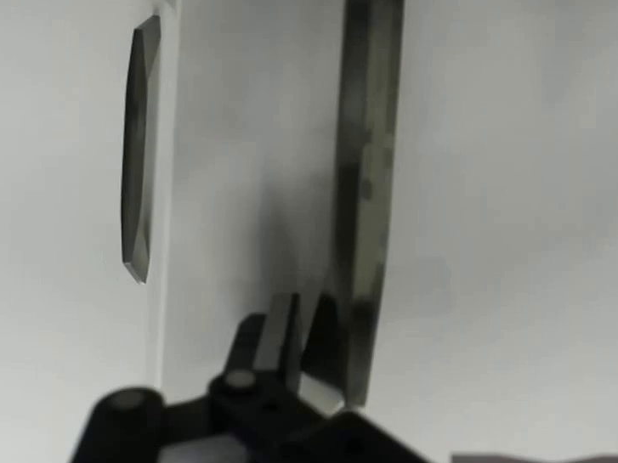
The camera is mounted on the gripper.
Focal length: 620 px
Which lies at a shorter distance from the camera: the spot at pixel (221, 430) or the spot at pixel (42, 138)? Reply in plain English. That would be the spot at pixel (221, 430).
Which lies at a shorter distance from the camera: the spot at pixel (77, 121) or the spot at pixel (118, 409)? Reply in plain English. That would be the spot at pixel (118, 409).
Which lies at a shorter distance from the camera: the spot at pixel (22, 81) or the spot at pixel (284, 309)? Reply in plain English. That would be the spot at pixel (284, 309).
